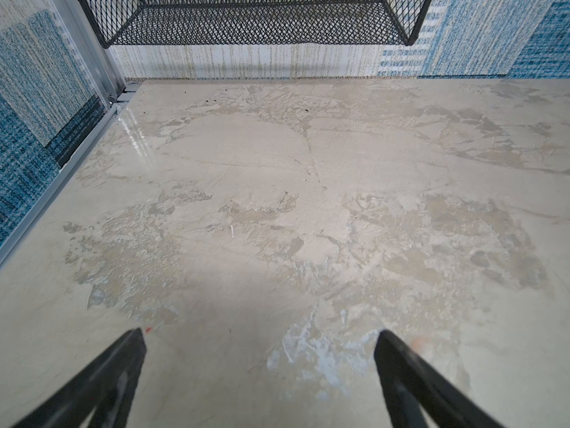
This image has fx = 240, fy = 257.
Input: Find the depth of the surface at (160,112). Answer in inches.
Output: 12.3in
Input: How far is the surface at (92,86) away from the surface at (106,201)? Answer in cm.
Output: 26.2cm
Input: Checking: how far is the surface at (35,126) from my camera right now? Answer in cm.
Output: 26.3cm
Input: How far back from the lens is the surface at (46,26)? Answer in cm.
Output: 27.0cm
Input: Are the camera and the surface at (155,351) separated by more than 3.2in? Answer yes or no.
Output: yes
